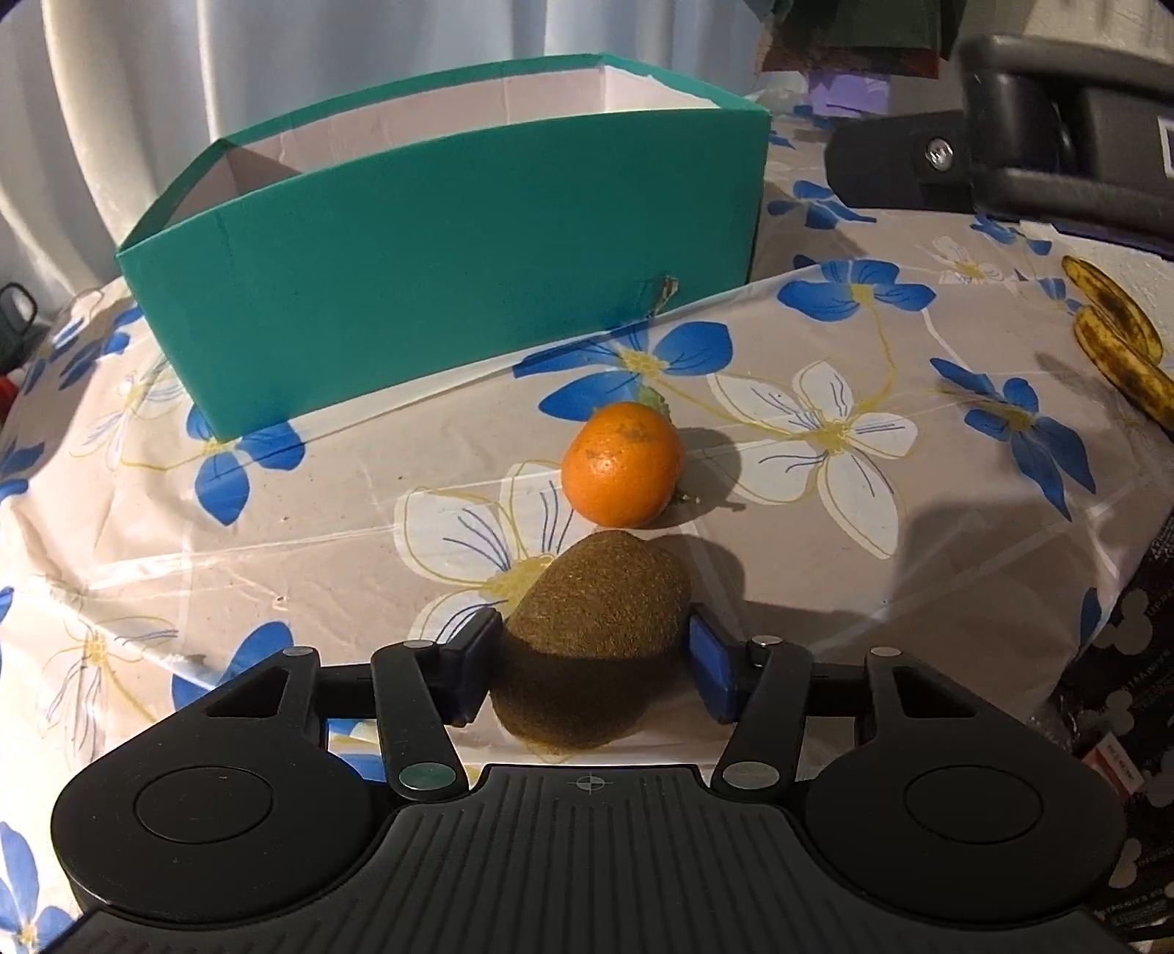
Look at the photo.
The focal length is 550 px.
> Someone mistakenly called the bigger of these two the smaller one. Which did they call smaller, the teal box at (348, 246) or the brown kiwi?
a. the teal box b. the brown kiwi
a. the teal box
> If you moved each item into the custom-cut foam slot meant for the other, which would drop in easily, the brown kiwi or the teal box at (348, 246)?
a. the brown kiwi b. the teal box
a. the brown kiwi
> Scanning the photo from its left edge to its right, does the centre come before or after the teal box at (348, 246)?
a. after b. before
a. after
